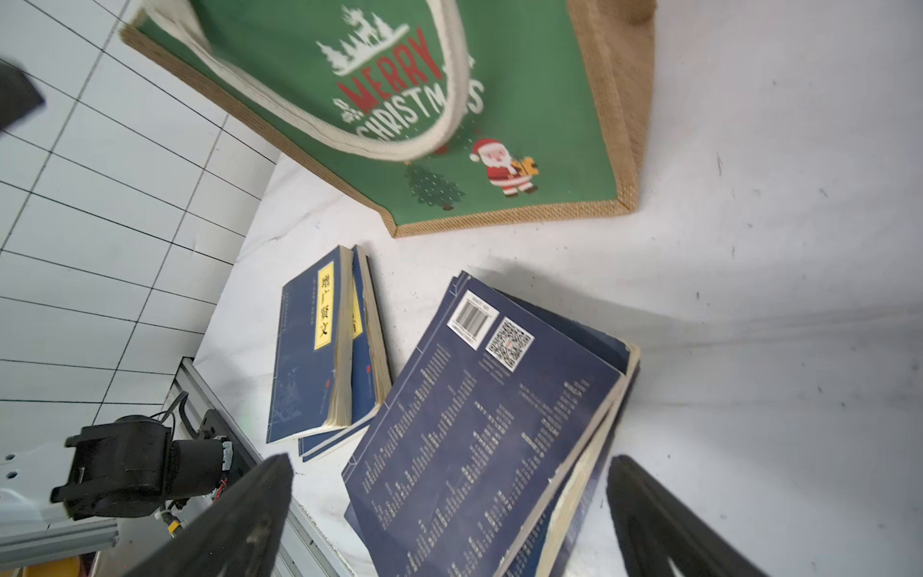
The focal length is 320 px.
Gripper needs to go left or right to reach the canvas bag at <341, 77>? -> Left
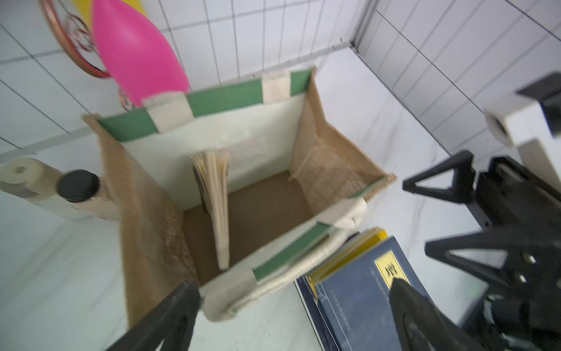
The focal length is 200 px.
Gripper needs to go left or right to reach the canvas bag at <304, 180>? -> Right
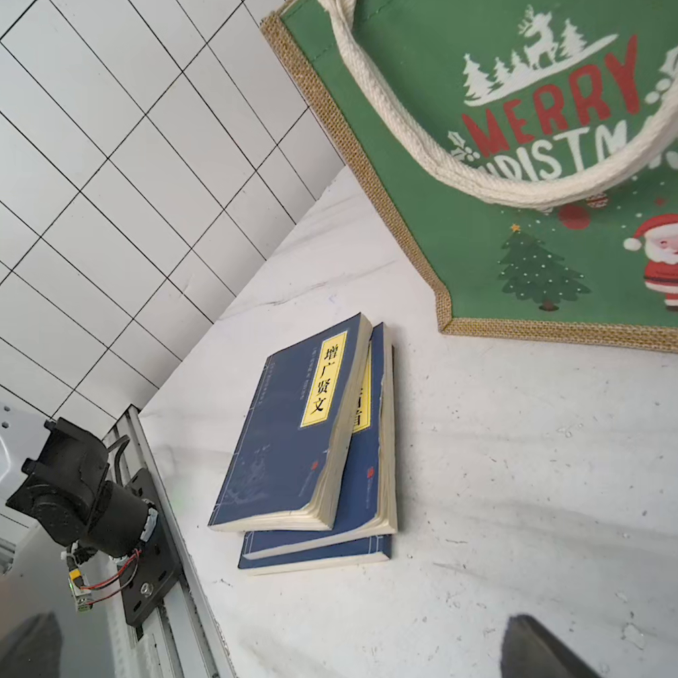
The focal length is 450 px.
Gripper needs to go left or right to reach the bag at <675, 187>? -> Right
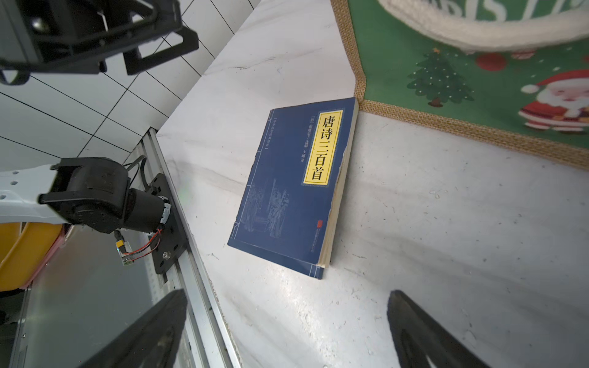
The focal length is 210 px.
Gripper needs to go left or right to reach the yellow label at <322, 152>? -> Right
